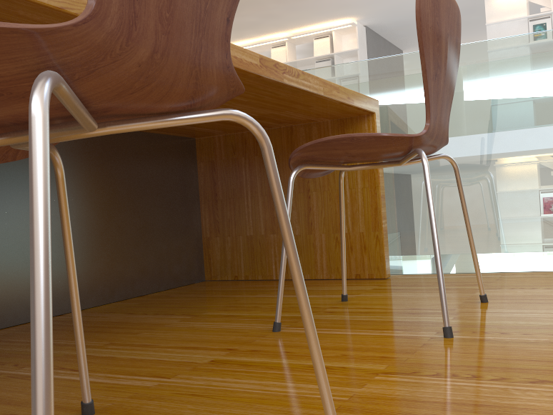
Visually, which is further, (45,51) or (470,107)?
(470,107)

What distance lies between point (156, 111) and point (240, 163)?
179 centimetres

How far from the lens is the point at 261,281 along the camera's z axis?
7.58ft

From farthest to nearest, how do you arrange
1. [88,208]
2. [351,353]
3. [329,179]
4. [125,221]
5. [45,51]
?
[329,179] > [125,221] > [88,208] > [351,353] > [45,51]

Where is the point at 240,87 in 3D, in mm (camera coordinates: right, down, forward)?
(-37, -121, 641)

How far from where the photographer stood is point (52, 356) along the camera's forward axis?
14.1 inches

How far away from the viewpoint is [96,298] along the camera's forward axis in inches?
75.6

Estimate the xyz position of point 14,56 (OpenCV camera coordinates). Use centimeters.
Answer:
(-17, -10, 42)

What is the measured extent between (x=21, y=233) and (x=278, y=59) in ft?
26.0

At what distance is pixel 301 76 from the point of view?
1.61 meters

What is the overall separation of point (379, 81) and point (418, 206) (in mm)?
459

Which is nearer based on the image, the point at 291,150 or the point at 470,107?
the point at 470,107

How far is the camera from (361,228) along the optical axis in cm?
217

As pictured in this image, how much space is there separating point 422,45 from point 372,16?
25.4 feet

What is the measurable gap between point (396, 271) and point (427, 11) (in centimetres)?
118

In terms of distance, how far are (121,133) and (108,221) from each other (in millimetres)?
297

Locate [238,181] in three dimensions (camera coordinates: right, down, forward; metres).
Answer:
(-0.14, -0.10, 2.38)

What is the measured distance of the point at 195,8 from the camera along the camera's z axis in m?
0.54

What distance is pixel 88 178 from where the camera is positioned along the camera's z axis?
1926 millimetres

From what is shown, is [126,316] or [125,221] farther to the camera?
[125,221]

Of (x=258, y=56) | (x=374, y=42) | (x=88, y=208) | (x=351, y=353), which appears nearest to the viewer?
(x=351, y=353)

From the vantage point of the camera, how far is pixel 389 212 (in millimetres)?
2240

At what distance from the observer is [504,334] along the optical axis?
118 cm
